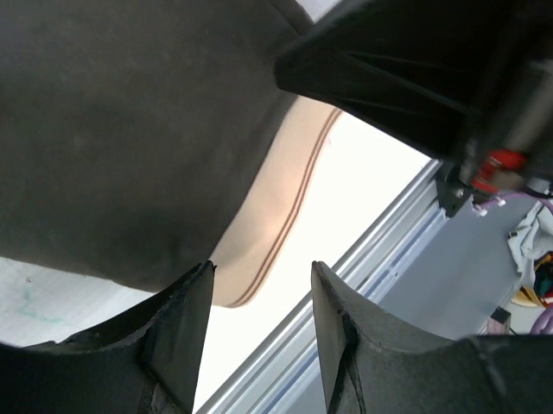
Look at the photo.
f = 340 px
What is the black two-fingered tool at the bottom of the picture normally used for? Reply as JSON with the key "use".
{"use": "grasping and moving objects"}

Where along the depth axis is the dark cloth near column 111, row 130, counting from the camera in meters? Return JSON.
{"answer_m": 0.137}

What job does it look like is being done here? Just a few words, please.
Handling or folding fabric

What's the z-distance of point column 92, row 205 from the camera in meters? Return JSON.
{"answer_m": 0.142}

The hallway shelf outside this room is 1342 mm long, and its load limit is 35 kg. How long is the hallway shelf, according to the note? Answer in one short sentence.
The hallway shelf is 1342 mm long.

How far away from the viewer does point column 511, row 325 sit in meters? Return JSON.
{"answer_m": 0.703}

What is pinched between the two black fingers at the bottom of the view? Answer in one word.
Nothing

Point column 213, row 157 and point column 497, row 316: which is further from the camera? Return JSON.
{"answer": "point column 497, row 316"}

